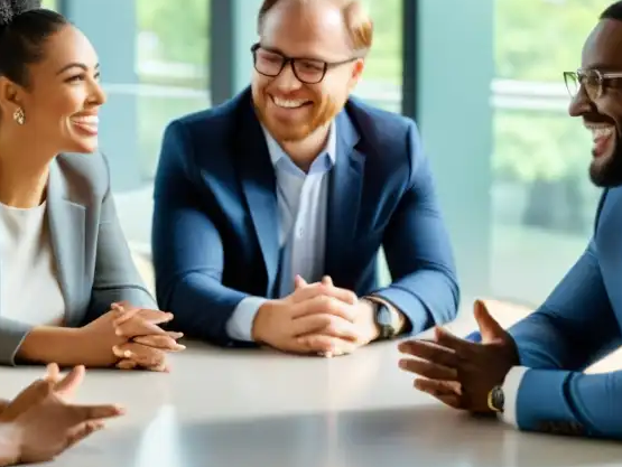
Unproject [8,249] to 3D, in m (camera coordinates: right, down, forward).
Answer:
(-0.53, 0.03, 2.61)

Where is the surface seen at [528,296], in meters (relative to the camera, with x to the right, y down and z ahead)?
(0.82, 0.24, 5.78)

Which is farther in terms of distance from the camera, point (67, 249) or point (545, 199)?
point (545, 199)

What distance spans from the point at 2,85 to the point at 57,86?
4.0 inches

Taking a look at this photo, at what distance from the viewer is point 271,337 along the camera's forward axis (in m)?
2.45

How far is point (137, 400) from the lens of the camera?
2.09 meters

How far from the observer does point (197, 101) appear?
746 cm

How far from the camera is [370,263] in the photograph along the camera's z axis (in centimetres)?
286

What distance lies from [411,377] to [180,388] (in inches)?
13.6

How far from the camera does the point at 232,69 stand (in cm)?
583

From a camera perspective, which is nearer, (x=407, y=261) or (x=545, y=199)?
(x=407, y=261)

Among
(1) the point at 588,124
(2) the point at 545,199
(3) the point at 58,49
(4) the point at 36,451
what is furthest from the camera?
(2) the point at 545,199

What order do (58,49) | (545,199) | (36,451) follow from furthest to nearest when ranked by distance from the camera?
(545,199) → (58,49) → (36,451)

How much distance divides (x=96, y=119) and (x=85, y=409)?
96 cm

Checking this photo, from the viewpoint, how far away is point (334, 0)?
2806mm

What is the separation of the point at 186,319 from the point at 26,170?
1.26ft

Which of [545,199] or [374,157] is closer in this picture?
[374,157]

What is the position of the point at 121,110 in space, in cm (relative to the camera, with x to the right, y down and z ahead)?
(-100, -65, 796)

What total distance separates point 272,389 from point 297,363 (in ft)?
0.66

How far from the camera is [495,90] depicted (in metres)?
5.64

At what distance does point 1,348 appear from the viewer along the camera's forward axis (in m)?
2.35

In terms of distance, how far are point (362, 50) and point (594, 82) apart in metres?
0.83

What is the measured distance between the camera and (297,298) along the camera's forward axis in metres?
2.45
